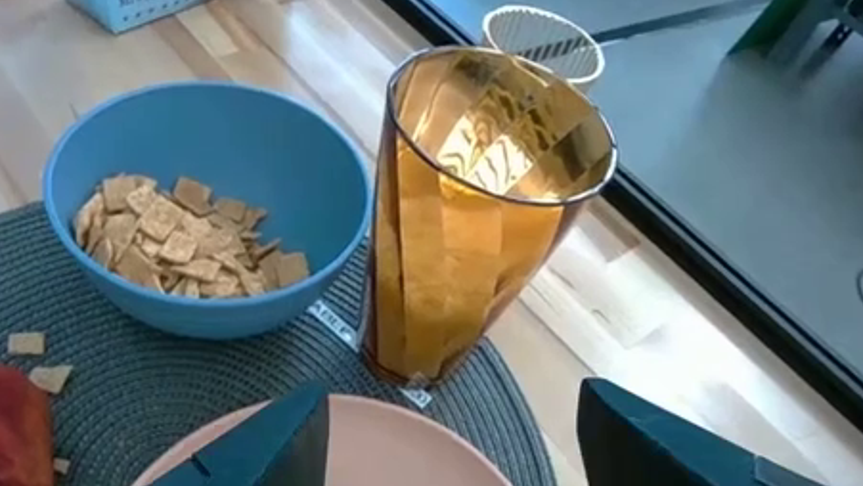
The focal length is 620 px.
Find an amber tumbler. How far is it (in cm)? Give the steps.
Location: (496, 140)
Endpoints: (375, 210), (568, 227)
Apparent span = √((568 - 375)² + (227 - 210)²) = 194 px
Physical span ≈ 7.8 cm
Distance from the camera = focal length · physical span / apparent span = 620 · 7.8 / 194 = 24.9 cm
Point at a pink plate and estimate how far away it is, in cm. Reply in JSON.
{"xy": [416, 485], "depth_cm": 30.1}
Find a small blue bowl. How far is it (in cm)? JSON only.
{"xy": [224, 134], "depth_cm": 35.4}
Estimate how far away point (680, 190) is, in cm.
202.5
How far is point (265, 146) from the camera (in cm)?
35.6
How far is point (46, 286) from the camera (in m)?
0.323
